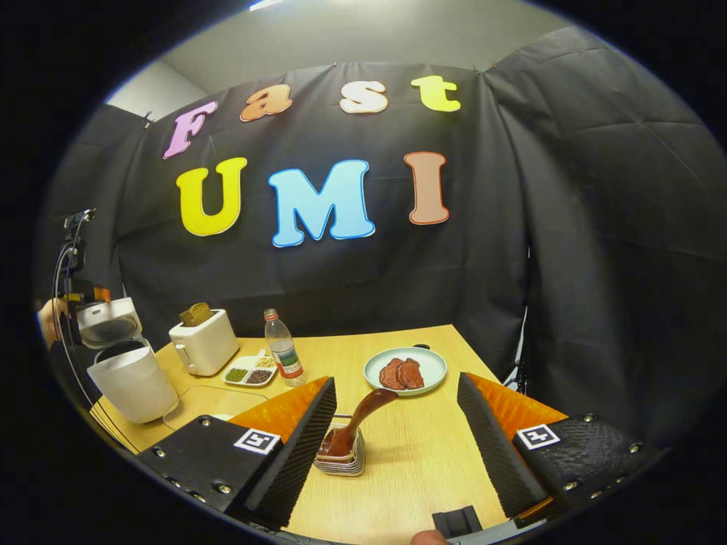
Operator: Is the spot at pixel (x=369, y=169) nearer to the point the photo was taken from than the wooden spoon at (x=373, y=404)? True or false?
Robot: false
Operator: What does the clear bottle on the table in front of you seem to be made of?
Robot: The bottle seems to be made of clear plastic.
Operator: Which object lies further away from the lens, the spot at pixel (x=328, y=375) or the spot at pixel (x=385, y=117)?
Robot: the spot at pixel (x=385, y=117)
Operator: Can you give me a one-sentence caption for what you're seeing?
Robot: A gripper reaches over a light wooden table set with food and kitchen items, in front of a black backdrop with colourful letters.
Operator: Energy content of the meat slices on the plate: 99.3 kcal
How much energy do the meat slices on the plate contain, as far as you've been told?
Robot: The meat slices contain 99.3 kcal.
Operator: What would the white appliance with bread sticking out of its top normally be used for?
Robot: Toasting bread
